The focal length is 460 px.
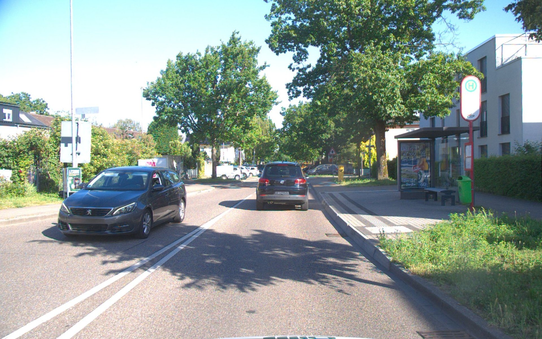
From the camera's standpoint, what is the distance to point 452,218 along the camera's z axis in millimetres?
10186

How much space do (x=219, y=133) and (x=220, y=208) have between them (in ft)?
88.3

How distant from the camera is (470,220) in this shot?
9.40 m

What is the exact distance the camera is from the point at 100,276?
6.40 m

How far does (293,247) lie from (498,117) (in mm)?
24900

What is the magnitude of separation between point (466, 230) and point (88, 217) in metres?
7.55

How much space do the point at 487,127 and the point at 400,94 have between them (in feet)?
20.4

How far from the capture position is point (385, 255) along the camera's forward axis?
762cm

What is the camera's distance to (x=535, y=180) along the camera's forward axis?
15.2 m

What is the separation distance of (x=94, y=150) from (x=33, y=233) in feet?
44.6

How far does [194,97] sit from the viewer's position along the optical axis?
45.9 meters

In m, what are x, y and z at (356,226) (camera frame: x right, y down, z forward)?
(1.91, 1.35, 10.71)

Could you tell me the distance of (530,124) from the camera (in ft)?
85.7

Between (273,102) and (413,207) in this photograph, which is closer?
(413,207)

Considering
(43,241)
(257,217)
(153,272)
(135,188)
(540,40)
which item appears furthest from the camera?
(257,217)

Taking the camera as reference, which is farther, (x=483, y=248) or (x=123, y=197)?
(x=123, y=197)

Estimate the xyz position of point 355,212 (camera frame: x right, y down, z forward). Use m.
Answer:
(2.37, 1.29, 13.45)

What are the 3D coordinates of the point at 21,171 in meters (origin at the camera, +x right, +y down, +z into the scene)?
(-10.70, 0.19, 19.22)

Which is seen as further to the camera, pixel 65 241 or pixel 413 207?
pixel 413 207

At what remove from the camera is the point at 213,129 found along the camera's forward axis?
147ft

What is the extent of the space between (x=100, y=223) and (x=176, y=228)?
2389 mm

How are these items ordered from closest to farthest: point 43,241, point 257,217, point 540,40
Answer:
point 540,40, point 43,241, point 257,217

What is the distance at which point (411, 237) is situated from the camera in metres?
8.36
